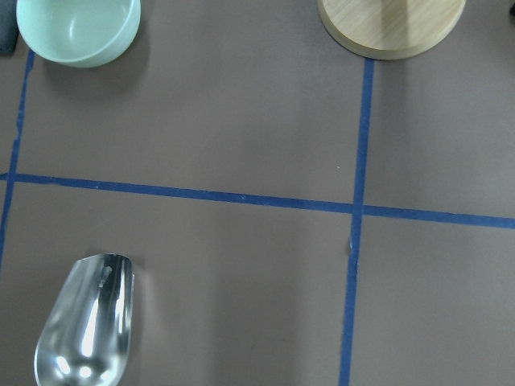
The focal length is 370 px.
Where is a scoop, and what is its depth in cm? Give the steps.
Location: (84, 339)
Endpoints: (49, 318), (130, 323)
Size in the image = sqrt((130 - 49)**2 + (323 - 318)**2) = 81 px
Real size ~ 8.7 cm
Distance = focal length * real size / size in the image = 370 * 8.7 / 81 = 39.7 cm
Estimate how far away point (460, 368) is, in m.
0.36
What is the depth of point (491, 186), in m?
0.37
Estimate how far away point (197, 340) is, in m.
0.39
